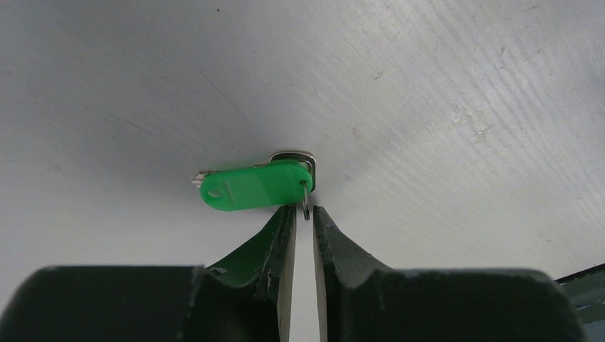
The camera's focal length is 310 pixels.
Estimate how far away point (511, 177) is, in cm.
14.3
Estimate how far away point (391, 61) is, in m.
0.10
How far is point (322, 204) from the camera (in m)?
0.15
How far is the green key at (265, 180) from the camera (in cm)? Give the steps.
Actual size ≈ 4.9 cm
Edges: (197, 174), (314, 186)
Apparent size = sqrt((314 - 197)^2 + (186 - 174)^2) = 118 px
Depth = focal length * actual size / apparent size = 310 * 4.9 / 118 = 12.9 cm
